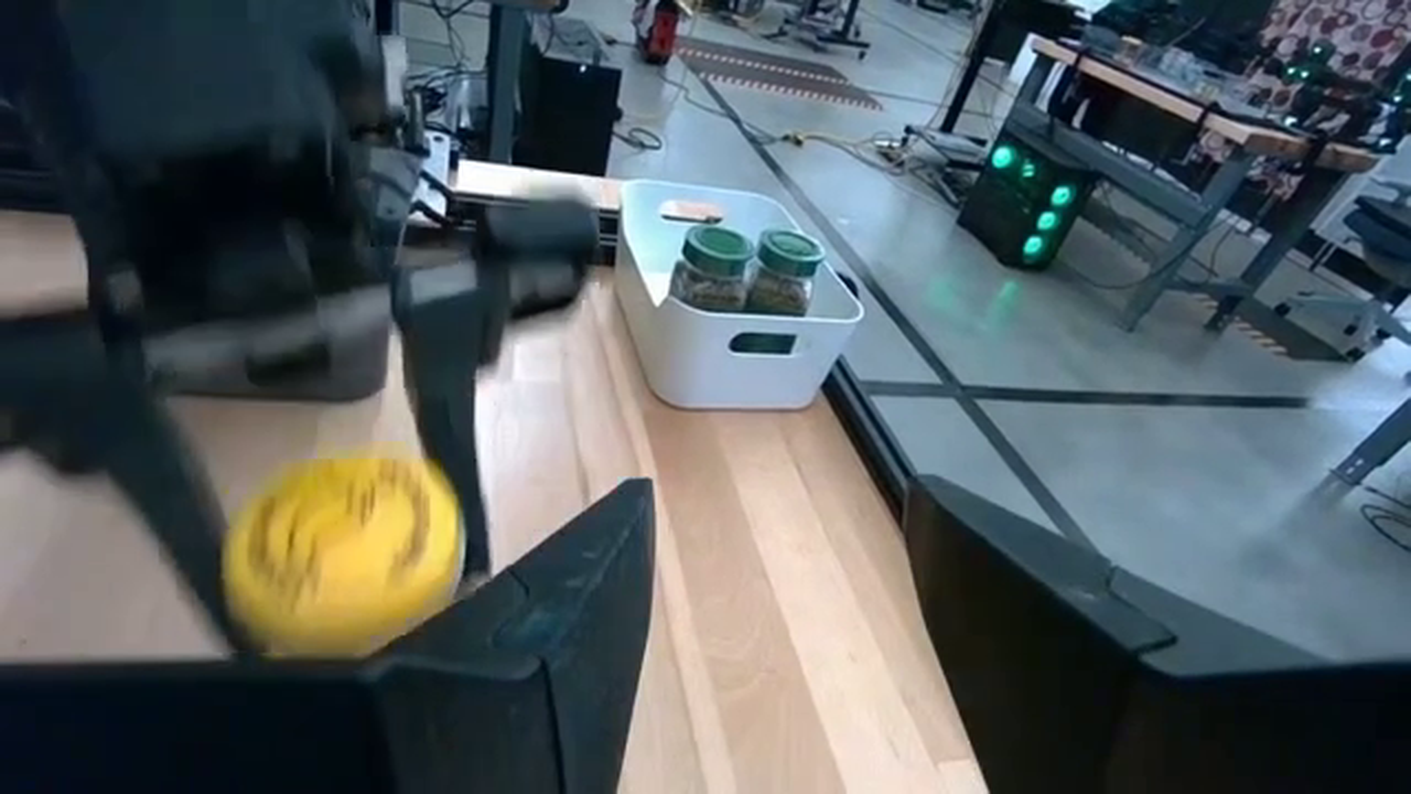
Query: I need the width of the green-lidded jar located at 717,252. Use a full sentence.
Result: The width of the green-lidded jar located at 717,252 is 4.1 cm.
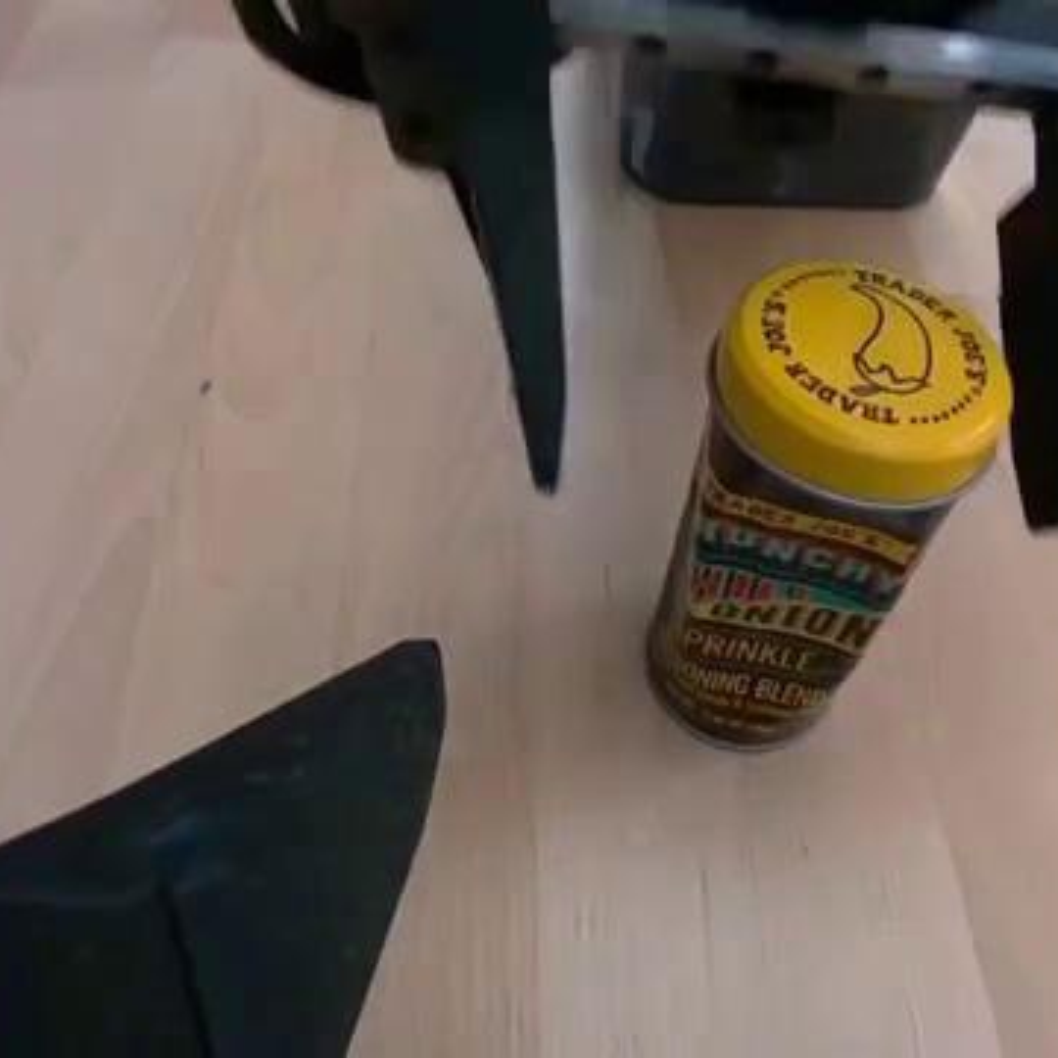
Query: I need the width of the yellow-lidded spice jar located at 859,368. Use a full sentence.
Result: The width of the yellow-lidded spice jar located at 859,368 is 4.2 cm.
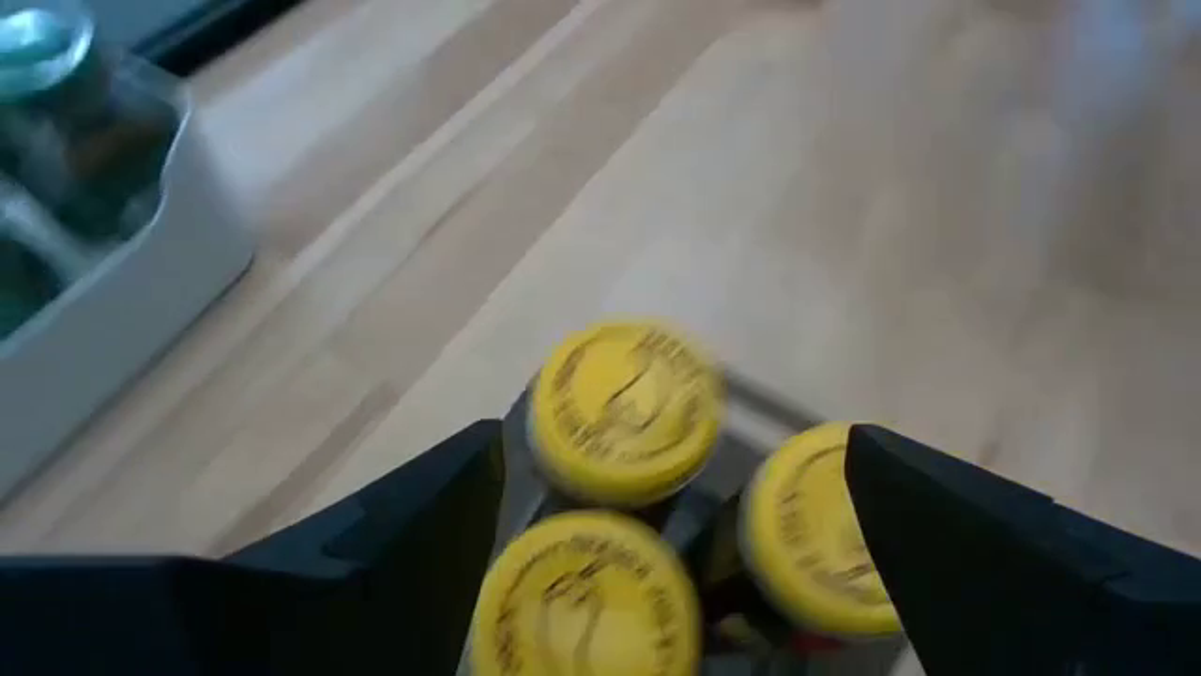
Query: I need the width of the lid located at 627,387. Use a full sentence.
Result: The width of the lid located at 627,387 is 4.9 cm.
